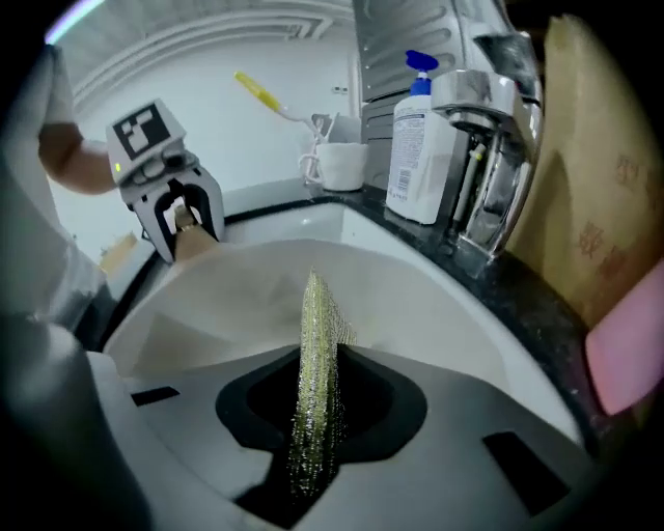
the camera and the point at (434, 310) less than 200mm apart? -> yes
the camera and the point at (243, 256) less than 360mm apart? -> yes
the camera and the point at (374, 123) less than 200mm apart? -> no
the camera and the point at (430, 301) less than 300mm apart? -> yes
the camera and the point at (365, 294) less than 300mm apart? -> yes
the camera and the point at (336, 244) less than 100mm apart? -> no
